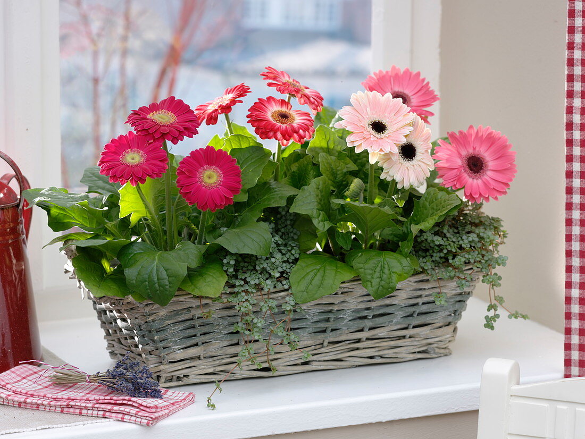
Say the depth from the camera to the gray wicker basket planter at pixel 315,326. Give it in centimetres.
approx. 103.6 centimetres
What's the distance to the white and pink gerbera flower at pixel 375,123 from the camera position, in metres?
approx. 1.010 metres
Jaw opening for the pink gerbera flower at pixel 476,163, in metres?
approx. 0.094 metres
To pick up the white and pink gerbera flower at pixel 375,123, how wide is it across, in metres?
approx. 0.081 metres
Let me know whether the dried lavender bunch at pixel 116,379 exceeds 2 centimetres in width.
yes
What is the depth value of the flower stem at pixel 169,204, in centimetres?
approx. 99.0 centimetres
